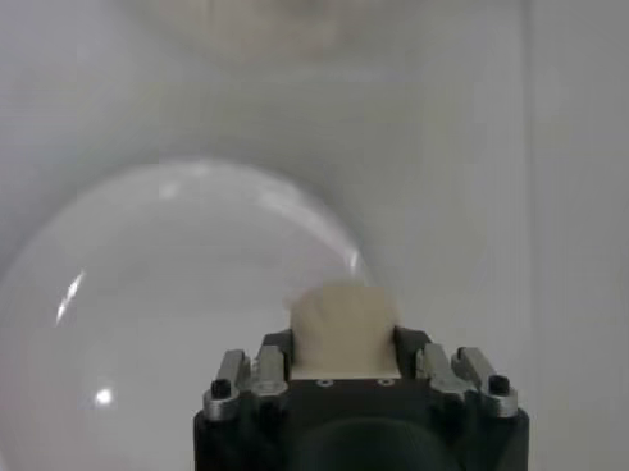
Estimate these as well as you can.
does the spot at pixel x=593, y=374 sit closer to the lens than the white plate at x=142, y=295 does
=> No
